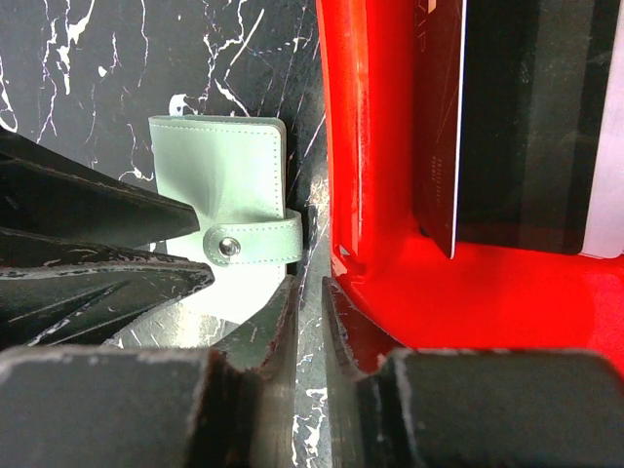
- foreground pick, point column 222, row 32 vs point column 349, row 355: Point column 349, row 355.
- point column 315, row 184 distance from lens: 17.8 cm.
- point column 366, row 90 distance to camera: 11.2 cm.
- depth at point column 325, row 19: 11.9 cm.
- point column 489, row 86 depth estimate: 13.2 cm.
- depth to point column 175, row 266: 15.1 cm.
